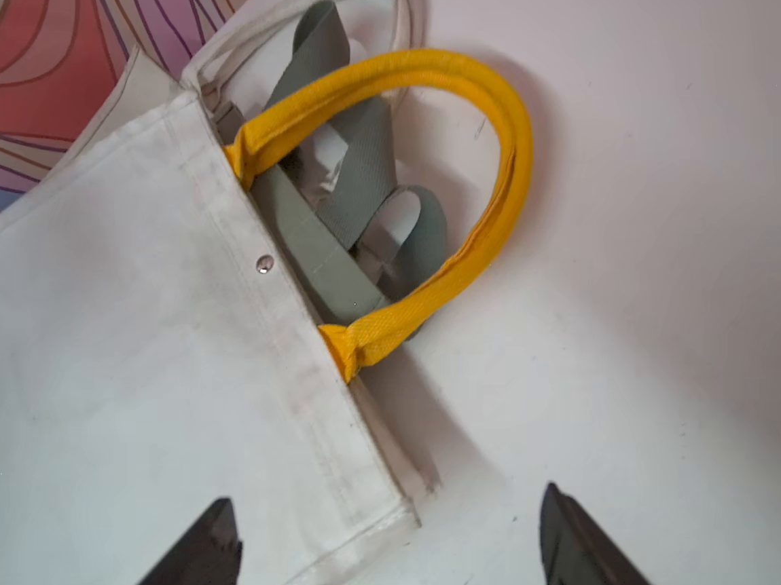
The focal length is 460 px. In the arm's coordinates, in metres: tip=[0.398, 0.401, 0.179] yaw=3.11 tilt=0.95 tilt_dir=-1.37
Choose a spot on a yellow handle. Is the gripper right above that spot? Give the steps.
Yellow handle: pixel (361, 341)
Going straight down, the gripper lands at: (493, 509)
Error right in the image ≈ -0.057 m
Error up in the image ≈ 0.074 m
Image right, in the arm's axes = (cos(yaw), sin(yaw)) = (cos(3.11), sin(3.11)) = (-1.000, 0.032)
Image up, in the arm's axes = (-sin(yaw), cos(yaw)) = (-0.032, -1.000)
Move = error right × image right + error up × image up = -0.057 × (-1.000, 0.032) + 0.074 × (-0.032, -1.000) = (0.055, -0.076) m
Target = tip + move = (0.398, 0.401) + (0.055, -0.076) = (0.453, 0.325) m
Length of the move = √(0.055² + (-0.076)²) = 0.094 m
Lined up (within 0.02 m)? 0.094 ≥ 0.02, so no
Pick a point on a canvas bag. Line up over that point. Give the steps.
Canvas bag: pixel (144, 377)
Going straight down, the gripper lands at: (493, 509)
Error right in the image ≈ -0.196 m
Error up in the image ≈ 0.063 m
Image right, in the arm's axes = (cos(yaw), sin(yaw)) = (cos(3.11), sin(3.11)) = (-1.000, 0.032)
Image up, in the arm's axes = (-sin(yaw), cos(yaw)) = (-0.032, -1.000)
Move = error right × image right + error up × image up = -0.196 × (-1.000, 0.032) + 0.063 × (-0.032, -1.000) = (0.194, -0.069) m
Target = tip + move = (0.398, 0.401) + (0.194, -0.069) = (0.592, 0.332) m
Length of the move = √(0.194² + (-0.069)²) = 0.206 m
Lined up before the move (within 0.02 m)? 0.206 ≥ 0.02, so no
